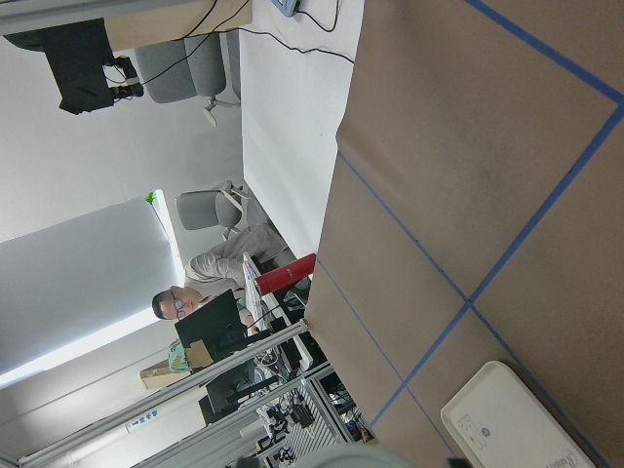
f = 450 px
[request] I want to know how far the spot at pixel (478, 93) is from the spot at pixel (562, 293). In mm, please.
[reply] 276 millimetres
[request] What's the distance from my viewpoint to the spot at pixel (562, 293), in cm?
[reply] 57.1 centimetres
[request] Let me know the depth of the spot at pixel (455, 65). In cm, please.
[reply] 58.4 centimetres
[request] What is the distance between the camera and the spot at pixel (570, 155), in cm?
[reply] 49.3 centimetres
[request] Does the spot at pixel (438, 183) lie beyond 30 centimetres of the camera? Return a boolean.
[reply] true
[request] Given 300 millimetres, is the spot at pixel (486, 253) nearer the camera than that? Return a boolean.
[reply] false
